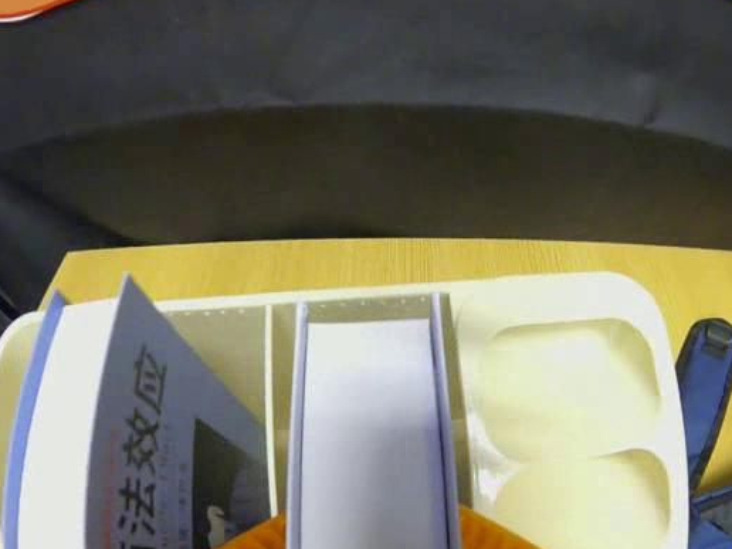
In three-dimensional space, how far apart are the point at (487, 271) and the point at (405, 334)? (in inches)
11.4 inches
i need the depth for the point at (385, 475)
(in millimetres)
107 millimetres
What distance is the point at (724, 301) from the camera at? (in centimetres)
37.4 centimetres
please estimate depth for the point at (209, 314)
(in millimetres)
190 millimetres
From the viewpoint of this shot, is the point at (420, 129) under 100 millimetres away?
No
